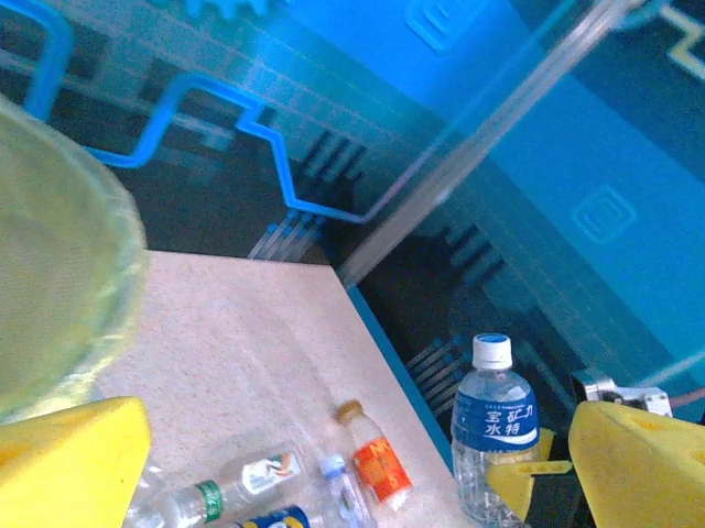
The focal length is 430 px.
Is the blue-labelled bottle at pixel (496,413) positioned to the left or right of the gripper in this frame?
right
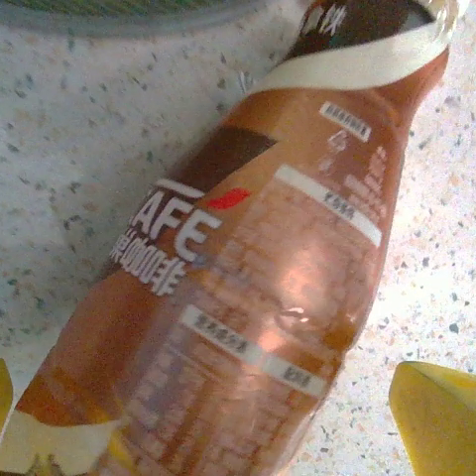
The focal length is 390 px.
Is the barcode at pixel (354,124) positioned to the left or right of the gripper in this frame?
right
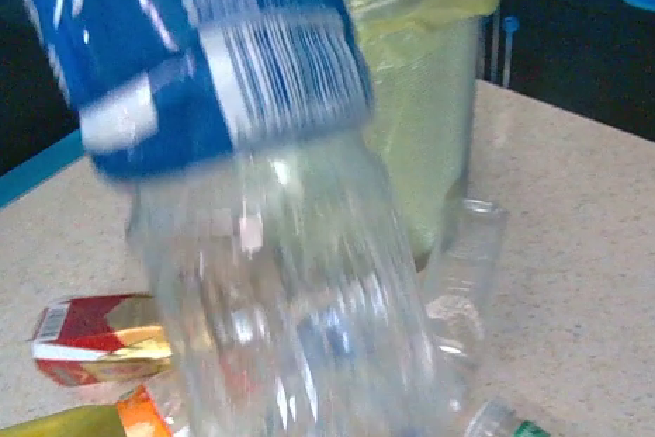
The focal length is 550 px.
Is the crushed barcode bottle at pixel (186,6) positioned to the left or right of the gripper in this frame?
left
